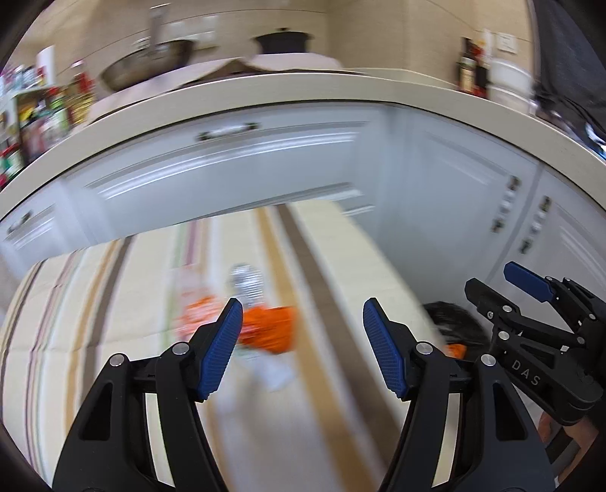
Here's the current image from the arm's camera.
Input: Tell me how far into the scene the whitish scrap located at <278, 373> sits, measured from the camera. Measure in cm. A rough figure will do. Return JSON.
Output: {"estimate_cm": 17}
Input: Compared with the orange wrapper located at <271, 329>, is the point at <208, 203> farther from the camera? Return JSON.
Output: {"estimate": true}
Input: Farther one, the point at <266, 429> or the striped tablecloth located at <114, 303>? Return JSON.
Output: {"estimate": "striped tablecloth located at <114, 303>"}
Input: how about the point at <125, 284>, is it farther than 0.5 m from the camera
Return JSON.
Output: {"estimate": false}
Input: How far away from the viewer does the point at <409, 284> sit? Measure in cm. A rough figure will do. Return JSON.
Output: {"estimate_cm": 67}
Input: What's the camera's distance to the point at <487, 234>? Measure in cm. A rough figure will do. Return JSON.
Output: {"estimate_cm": 37}
